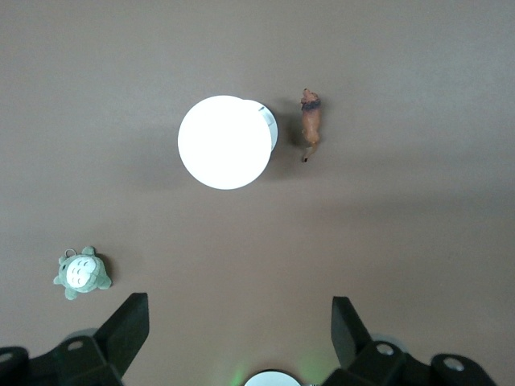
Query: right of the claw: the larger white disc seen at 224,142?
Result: No.
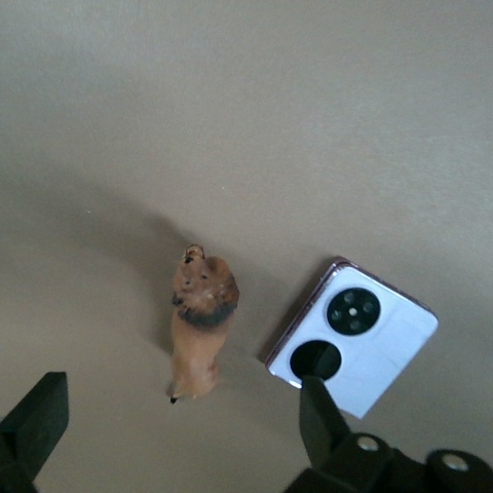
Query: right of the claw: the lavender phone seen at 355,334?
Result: Yes.
